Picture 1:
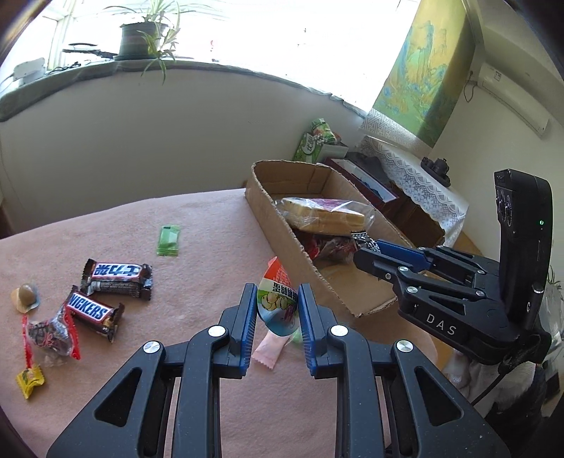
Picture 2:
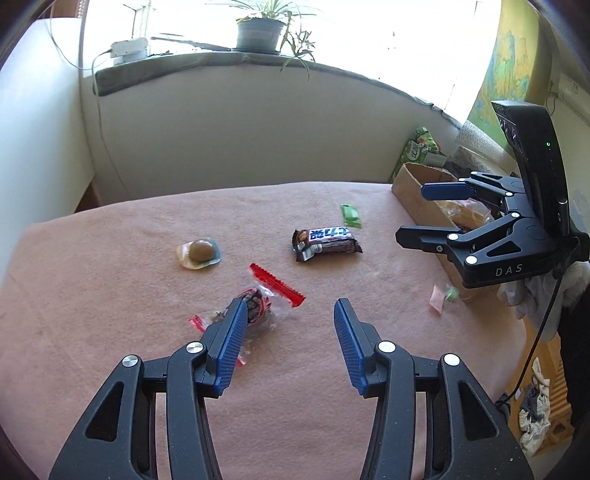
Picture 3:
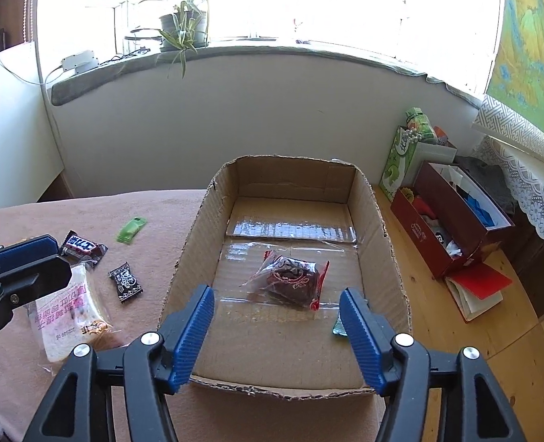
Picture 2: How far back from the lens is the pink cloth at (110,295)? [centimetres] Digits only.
16.8
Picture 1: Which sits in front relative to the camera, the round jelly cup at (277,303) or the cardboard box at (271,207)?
round jelly cup
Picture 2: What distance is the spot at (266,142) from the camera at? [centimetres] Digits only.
65.2
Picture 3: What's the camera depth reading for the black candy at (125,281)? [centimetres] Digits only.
22.6
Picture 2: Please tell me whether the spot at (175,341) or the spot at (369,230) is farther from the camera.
spot at (369,230)
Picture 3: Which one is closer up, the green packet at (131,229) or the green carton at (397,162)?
green packet
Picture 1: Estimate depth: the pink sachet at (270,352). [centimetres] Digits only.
17.8
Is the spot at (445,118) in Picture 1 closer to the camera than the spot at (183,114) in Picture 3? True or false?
False.
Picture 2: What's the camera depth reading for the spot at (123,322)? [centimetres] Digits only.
15.6
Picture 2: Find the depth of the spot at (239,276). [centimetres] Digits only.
21.8
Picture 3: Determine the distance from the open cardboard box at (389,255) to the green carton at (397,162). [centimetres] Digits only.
64.3
